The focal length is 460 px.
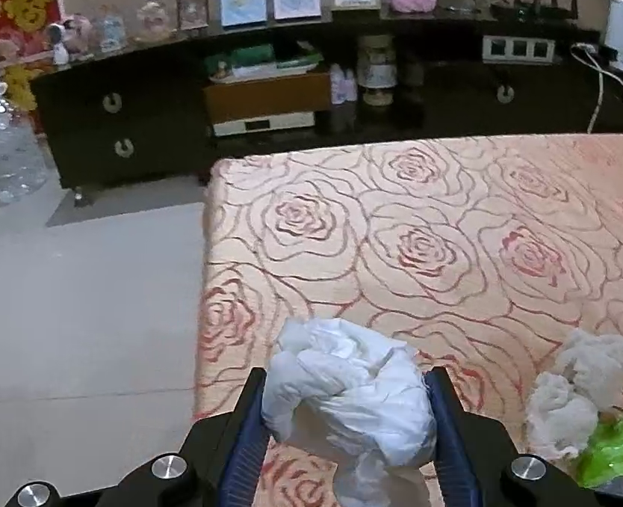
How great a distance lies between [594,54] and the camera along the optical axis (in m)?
1.17

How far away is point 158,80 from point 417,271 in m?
1.05

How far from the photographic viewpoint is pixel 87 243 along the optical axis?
1.18 metres

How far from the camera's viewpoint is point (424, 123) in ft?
4.04

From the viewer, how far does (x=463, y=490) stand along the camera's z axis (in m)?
0.07

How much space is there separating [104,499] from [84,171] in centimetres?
137.6

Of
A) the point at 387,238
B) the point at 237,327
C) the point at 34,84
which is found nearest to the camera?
the point at 237,327

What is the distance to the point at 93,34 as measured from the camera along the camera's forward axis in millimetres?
1149

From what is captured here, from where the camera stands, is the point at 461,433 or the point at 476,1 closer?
the point at 461,433

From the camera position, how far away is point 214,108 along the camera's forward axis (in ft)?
4.12

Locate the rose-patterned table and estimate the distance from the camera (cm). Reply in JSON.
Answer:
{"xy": [494, 236], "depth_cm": 38.7}

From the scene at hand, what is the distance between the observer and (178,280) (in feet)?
3.33

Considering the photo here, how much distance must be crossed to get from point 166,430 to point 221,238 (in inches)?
17.78

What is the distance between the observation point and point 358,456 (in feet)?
0.33

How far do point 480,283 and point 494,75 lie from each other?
104.1 cm

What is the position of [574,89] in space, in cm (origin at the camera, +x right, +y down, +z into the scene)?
(79.0, -50.9, 117.9)

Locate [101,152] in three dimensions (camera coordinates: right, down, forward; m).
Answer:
(-0.615, -0.296, 1.229)

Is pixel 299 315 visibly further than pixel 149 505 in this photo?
Yes
